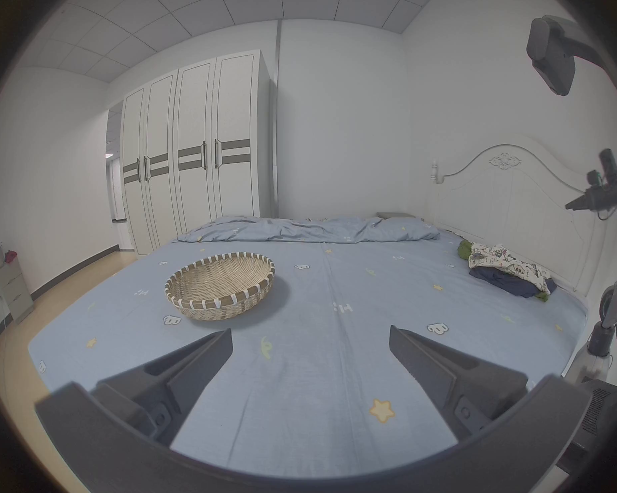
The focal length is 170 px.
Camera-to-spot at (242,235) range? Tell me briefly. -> The camera is 90.6 cm from the spot at (242,235).
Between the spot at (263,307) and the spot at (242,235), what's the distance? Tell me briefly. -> approx 60.0 cm
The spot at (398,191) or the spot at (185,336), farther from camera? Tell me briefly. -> The spot at (398,191) is the farther one.
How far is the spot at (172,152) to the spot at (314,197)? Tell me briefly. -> ~145.8 cm
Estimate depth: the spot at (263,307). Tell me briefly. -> Its depth is about 40.2 cm.
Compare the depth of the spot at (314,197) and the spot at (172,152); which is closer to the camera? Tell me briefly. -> The spot at (172,152) is closer to the camera.
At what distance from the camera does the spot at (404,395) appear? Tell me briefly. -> Somewhere near 18.9 cm.
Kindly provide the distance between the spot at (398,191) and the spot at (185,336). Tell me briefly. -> About 219.3 cm.
